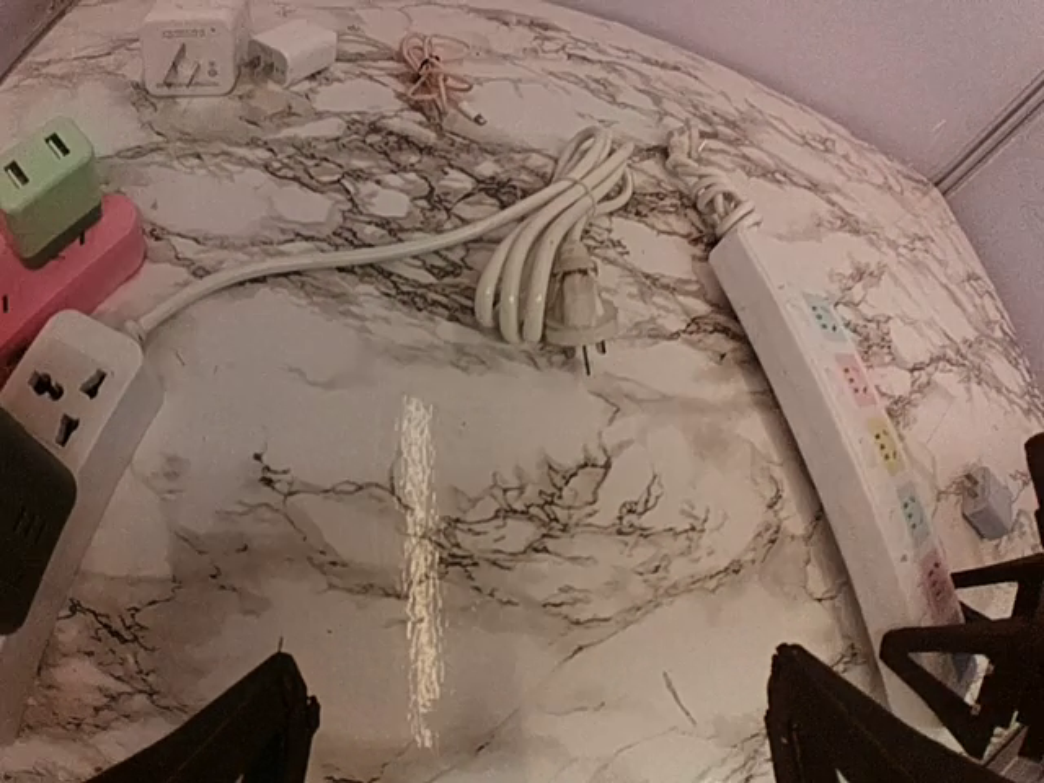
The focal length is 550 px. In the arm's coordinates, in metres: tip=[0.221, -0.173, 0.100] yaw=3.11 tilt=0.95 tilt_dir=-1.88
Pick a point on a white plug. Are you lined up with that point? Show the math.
White plug: pixel (581, 320)
Going straight down, the gripper lands at: (439, 673)
Error right in the image ≈ 0.047 m
Error up in the image ≈ 0.137 m
Image right, in the arm's axes = (cos(yaw), sin(yaw)) = (cos(3.11), sin(3.11)) = (-1.000, 0.032)
Image up, in the arm's axes = (-sin(yaw), cos(yaw)) = (-0.032, -1.000)
Move = error right × image right + error up × image up = 0.047 × (-1.000, 0.032) + 0.137 × (-0.032, -1.000) = (-0.051, -0.135) m
Goal = tip + move = (0.221, -0.173) + (-0.051, -0.135) = (0.170, -0.308) m
Distance to move = √((-0.051)² + (-0.135)²) = 0.144 m
Lined up (within 0.02 m)? 0.144 ≥ 0.02, so no
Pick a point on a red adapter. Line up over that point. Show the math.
Red adapter: pixel (64, 271)
Going straight down, the gripper lands at: (439, 673)
Error right in the image ≈ -0.167 m
Error up in the image ≈ 0.125 m
Image right, in the arm's axes = (cos(yaw), sin(yaw)) = (cos(3.11), sin(3.11)) = (-1.000, 0.032)
Image up, in the arm's axes = (-sin(yaw), cos(yaw)) = (-0.032, -1.000)
Move = error right × image right + error up × image up = -0.167 × (-1.000, 0.032) + 0.125 × (-0.032, -1.000) = (0.163, -0.130) m
Goal = tip + move = (0.221, -0.173) + (0.163, -0.130) = (0.384, -0.303) m
Distance to move = √(0.163² + (-0.130)²) = 0.208 m
Lined up before moving (within 0.02 m)? 0.208 ≥ 0.02, so no
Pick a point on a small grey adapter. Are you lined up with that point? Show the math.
Small grey adapter: pixel (986, 501)
Going straight down, the gripper lands at: (439, 673)
Error right in the image ≈ 0.389 m
Error up in the image ≈ 0.073 m
Image right, in the arm's axes = (cos(yaw), sin(yaw)) = (cos(3.11), sin(3.11)) = (-1.000, 0.032)
Image up, in the arm's axes = (-sin(yaw), cos(yaw)) = (-0.032, -1.000)
Move = error right × image right + error up × image up = 0.389 × (-1.000, 0.032) + 0.073 × (-0.032, -1.000) = (-0.391, -0.061) m
Goal = tip + move = (0.221, -0.173) + (-0.391, -0.061) = (-0.170, -0.234) m
Distance to move = √((-0.391)² + (-0.061)²) = 0.396 m
Lined up (within 0.02 m)? 0.396 ≥ 0.02, so no
